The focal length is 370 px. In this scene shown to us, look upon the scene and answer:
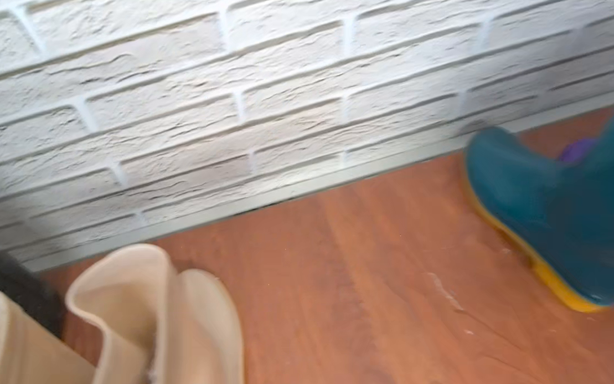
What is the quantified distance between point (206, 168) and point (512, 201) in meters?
0.39

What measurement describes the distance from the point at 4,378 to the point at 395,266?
1.376ft

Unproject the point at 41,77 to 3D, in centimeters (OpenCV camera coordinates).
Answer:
(-26.1, -10.5, 34.7)

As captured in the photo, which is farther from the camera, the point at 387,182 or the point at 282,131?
the point at 387,182

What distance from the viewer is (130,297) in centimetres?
21.2

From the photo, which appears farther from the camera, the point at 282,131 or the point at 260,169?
the point at 260,169

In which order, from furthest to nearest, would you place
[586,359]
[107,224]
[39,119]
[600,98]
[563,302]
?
[600,98]
[107,224]
[563,302]
[586,359]
[39,119]

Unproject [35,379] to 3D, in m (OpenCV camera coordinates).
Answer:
(-0.160, 0.103, 0.189)

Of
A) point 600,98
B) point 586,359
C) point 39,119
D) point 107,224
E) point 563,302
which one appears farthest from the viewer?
point 600,98

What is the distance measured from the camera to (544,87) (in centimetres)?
60.4

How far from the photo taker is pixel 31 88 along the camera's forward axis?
352mm

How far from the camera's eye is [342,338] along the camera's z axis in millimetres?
438

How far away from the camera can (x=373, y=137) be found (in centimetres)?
56.5

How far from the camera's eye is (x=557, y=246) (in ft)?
1.47

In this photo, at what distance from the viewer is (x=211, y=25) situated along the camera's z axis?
14.50 inches

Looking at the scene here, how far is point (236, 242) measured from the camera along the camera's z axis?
51.4 cm

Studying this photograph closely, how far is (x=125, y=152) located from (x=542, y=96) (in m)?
0.59

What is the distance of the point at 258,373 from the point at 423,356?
0.618 feet

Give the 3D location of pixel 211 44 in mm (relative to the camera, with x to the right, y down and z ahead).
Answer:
(-98, -137, 383)

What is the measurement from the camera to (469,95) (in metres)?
0.57

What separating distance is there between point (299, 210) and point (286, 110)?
13.5cm

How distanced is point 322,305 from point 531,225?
256 millimetres

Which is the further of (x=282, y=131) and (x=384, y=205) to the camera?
(x=384, y=205)
